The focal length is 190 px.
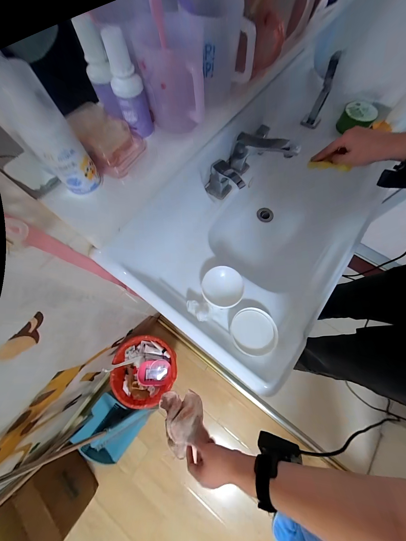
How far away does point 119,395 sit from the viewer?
0.82m

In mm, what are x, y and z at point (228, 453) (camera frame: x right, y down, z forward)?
(46, 333, 343)

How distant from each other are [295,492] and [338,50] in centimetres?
98.6

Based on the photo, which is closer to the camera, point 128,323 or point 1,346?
point 1,346

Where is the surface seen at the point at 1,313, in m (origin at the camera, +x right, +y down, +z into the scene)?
(-0.364, 0.078, 0.341)

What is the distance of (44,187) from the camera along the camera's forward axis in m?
0.24

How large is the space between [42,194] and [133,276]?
22.8cm

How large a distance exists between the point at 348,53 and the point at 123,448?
5.910ft

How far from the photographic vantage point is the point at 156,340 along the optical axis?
911mm

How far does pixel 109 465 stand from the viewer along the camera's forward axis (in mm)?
946

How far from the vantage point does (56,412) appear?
0.79m

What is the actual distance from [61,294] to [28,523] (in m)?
0.94

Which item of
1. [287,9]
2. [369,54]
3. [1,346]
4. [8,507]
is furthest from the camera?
[8,507]

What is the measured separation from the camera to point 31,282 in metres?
0.34

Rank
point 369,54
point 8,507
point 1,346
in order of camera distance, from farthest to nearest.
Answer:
point 8,507
point 369,54
point 1,346

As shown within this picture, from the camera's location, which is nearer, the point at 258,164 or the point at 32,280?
the point at 32,280

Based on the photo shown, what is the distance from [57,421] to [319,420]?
48.01 inches

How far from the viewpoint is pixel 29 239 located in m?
0.27

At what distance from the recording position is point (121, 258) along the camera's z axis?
44.0 centimetres

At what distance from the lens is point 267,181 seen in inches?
25.91

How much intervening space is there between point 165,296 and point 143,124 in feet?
1.07

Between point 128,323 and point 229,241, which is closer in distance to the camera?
point 229,241

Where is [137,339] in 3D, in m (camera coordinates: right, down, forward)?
(-0.312, 0.330, 0.899)
